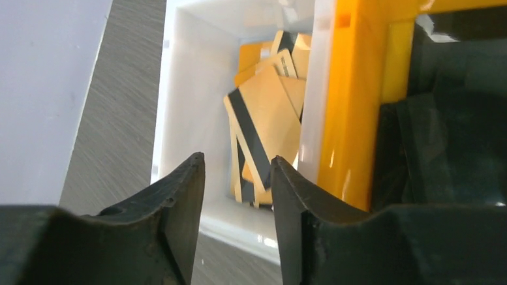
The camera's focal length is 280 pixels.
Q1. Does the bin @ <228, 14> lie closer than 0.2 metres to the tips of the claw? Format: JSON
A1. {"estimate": true}

